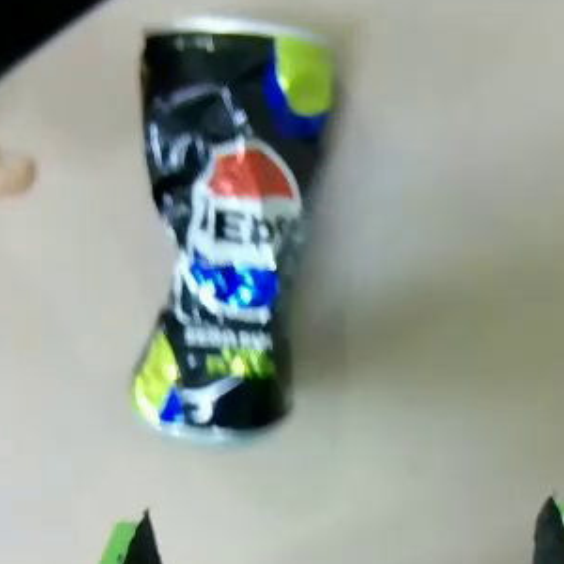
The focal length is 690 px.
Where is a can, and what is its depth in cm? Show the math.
Location: (228, 232)
Edge pixels: (232, 437), (239, 23)
Size in pixels = √((239 - 232)² + (437 - 23)²) = 414 px
Real size ≈ 10.5 cm
Depth = focal length × real size / size in pixels = 690 × 10.5 / 414 = 17.5 cm
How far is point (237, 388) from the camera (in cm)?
18.1
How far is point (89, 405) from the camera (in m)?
0.250
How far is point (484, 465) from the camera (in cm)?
22.1
